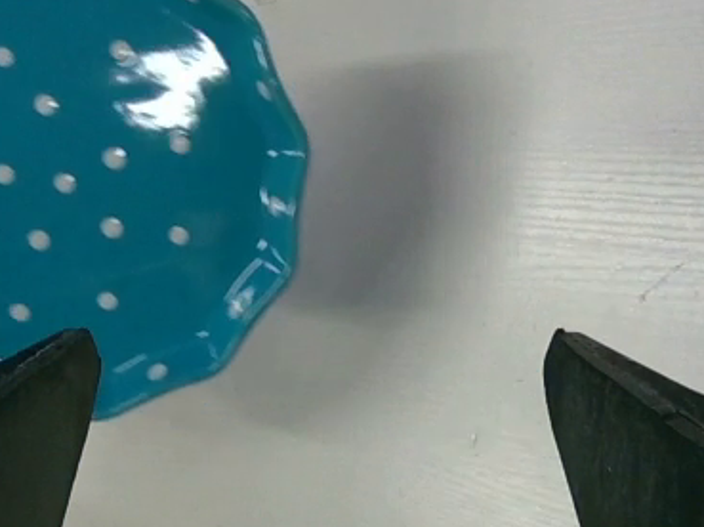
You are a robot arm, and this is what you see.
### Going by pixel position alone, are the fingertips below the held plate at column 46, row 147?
yes

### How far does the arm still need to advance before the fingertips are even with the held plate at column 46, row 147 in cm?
13.1

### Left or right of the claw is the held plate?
left

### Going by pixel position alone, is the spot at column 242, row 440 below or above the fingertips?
below

